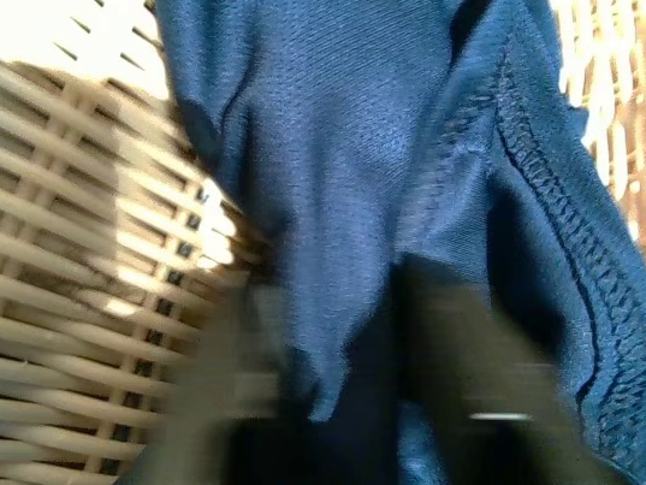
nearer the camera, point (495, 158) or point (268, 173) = point (268, 173)
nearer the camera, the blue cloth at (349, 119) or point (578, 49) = blue cloth at (349, 119)
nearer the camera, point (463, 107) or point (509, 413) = point (509, 413)
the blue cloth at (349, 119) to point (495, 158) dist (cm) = 3.9
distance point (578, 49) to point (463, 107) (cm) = 7.4
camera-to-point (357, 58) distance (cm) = 9.0
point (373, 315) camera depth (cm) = 9.0
